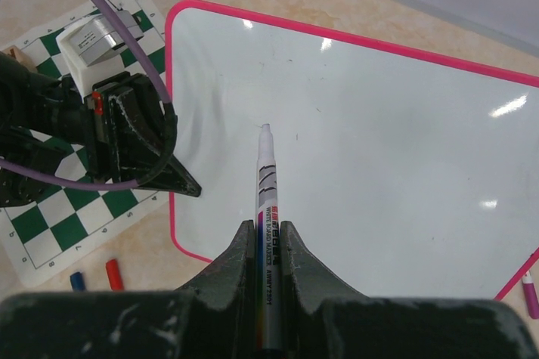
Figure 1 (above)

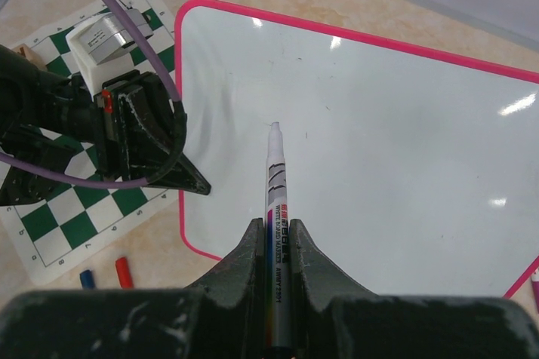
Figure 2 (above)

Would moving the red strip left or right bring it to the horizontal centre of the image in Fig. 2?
Left.
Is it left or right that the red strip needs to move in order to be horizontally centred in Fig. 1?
Left.
